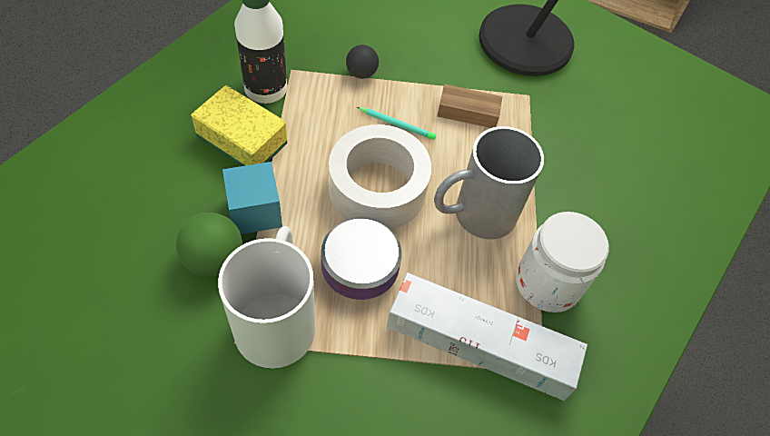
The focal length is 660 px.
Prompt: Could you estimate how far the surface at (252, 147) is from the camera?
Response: It's 746 mm away.

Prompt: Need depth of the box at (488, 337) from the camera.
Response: 647 mm.

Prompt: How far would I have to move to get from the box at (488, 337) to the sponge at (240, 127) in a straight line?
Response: About 364 mm apart.

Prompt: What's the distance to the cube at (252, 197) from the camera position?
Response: The camera is 697 mm from the cube at (252, 197).

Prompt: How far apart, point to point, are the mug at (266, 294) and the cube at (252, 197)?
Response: 103 mm or so.

